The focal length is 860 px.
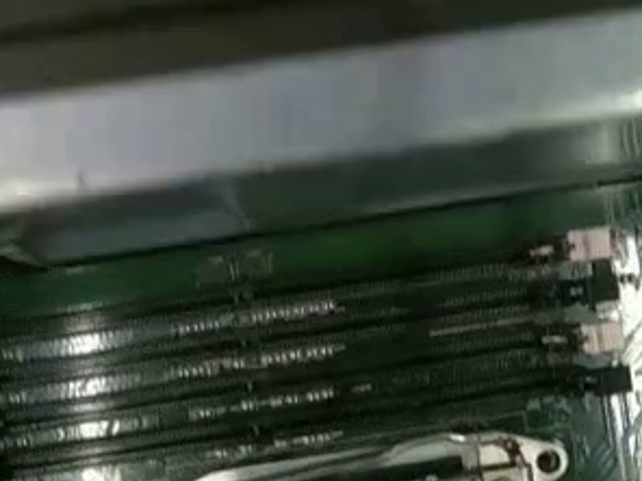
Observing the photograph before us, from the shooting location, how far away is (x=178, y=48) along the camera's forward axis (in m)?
0.055

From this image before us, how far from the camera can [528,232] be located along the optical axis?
0.205 m

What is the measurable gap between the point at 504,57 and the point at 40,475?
0.588 feet

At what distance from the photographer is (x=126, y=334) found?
0.203 metres

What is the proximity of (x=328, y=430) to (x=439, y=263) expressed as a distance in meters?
0.048

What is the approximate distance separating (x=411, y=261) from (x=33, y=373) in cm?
9.3

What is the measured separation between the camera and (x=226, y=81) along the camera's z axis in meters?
0.055

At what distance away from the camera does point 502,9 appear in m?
0.055

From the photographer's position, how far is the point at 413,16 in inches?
2.18

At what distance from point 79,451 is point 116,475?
10 millimetres

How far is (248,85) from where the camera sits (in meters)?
0.055

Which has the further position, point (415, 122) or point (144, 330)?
point (144, 330)

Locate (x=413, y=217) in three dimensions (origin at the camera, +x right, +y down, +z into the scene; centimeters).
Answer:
(2.2, -0.5, 20.6)

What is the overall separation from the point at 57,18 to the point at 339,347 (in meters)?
0.155

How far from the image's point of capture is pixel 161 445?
202mm

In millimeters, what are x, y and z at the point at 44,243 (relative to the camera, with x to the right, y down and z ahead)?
(-63, 1, 197)

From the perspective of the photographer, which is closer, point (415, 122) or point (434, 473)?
point (415, 122)

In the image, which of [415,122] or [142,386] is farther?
[142,386]

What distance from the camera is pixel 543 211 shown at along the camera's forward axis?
206 mm

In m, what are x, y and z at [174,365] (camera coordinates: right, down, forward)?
(-0.035, 0.030, 0.203)

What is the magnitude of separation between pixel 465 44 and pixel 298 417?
0.157 m
